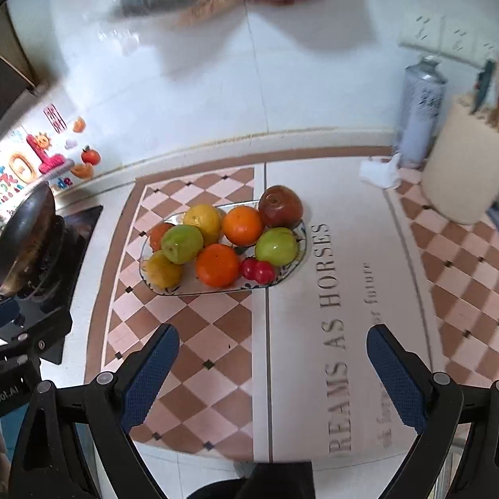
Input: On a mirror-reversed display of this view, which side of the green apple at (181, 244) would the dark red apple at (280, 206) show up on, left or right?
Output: left
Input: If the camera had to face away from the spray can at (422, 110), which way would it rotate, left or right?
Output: left
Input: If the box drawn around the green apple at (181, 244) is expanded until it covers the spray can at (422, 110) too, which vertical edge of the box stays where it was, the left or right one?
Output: left
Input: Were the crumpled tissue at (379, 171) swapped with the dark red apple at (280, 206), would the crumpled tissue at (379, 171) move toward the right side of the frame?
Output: no
